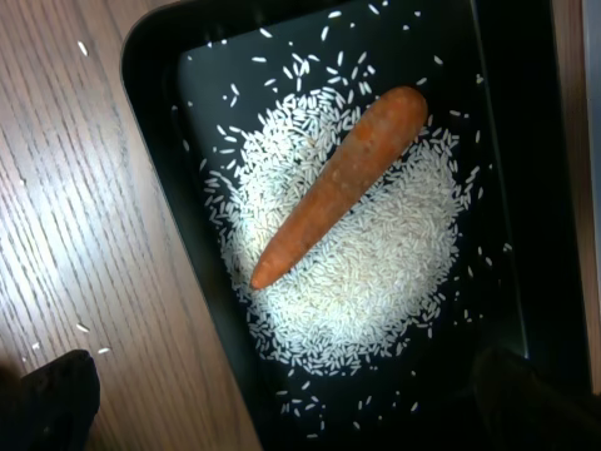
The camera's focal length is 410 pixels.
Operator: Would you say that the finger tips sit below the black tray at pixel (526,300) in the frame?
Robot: Yes.
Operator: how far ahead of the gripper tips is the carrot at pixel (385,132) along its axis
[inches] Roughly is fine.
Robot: That'd be 5 inches.
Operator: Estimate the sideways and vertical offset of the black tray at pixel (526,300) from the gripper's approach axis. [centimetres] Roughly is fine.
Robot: To line the gripper up with the black tray at pixel (526,300) in its own frame, it should move 15 centimetres to the right and 8 centimetres down.
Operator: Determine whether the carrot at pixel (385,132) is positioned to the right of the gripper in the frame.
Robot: yes
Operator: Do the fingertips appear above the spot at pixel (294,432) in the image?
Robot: Yes.
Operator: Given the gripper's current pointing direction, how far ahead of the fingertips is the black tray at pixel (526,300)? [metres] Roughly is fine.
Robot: 0.14 metres along the approach axis.
